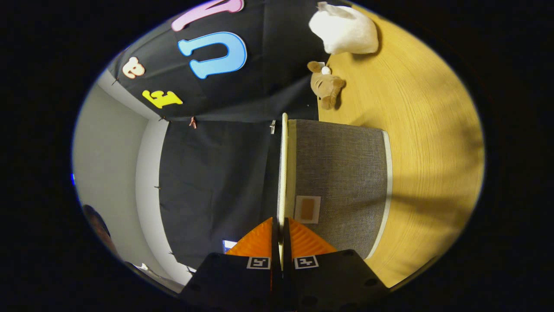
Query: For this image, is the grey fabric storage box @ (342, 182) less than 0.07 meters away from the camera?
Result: Nope
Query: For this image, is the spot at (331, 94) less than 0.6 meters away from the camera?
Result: Yep
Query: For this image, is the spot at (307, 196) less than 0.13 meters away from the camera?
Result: Nope
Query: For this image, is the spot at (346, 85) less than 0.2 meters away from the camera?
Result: Nope
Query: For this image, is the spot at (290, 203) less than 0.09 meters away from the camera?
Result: Nope
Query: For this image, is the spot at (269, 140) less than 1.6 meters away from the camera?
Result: Yep
